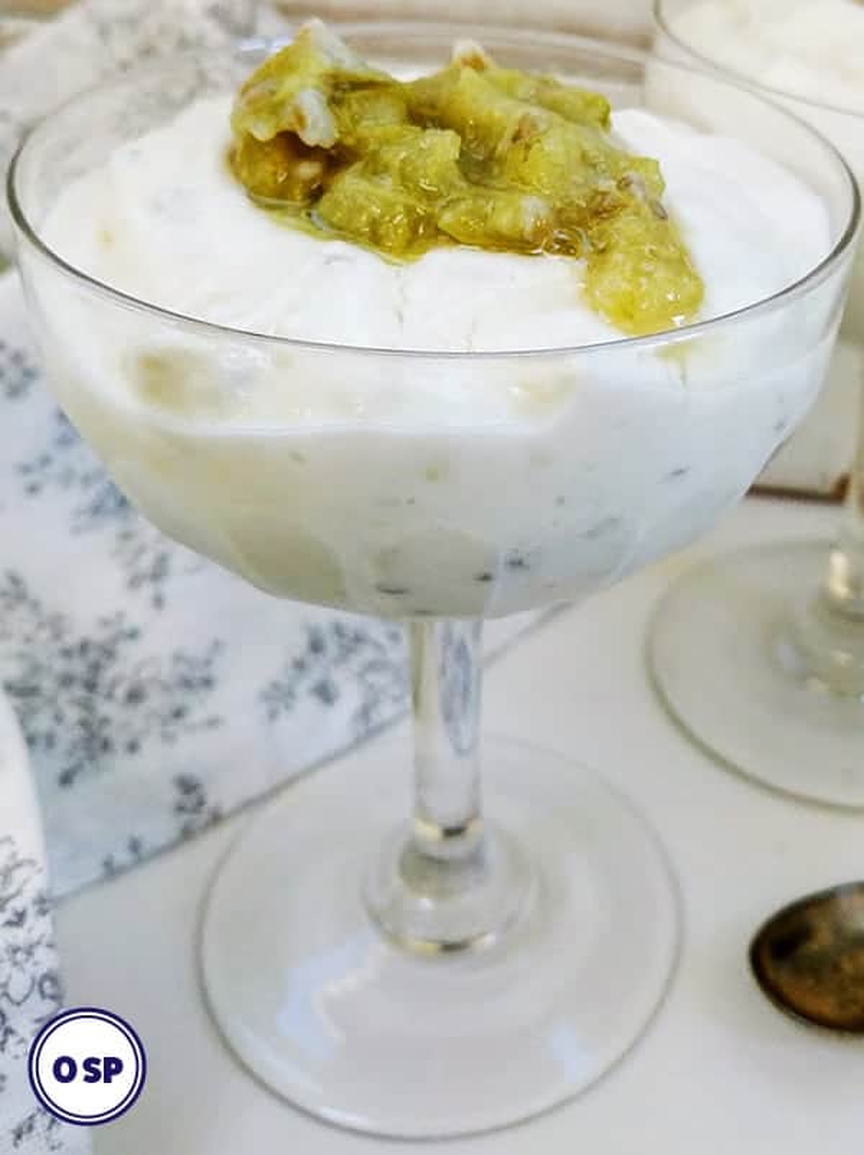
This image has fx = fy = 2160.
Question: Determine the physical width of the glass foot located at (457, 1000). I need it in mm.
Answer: Probably around 63 millimeters.

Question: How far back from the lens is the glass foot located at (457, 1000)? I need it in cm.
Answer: It's 28.0 centimeters away.

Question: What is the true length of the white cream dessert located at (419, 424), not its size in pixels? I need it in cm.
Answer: Best guess, 7.8 centimeters.

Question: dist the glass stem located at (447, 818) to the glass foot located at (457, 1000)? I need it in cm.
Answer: The distance is about 2.6 centimeters.

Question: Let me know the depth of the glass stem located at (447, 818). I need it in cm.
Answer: It's roughly 29.4 centimeters from the lens.

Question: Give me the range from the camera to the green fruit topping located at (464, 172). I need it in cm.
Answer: Approximately 23.4 centimeters.

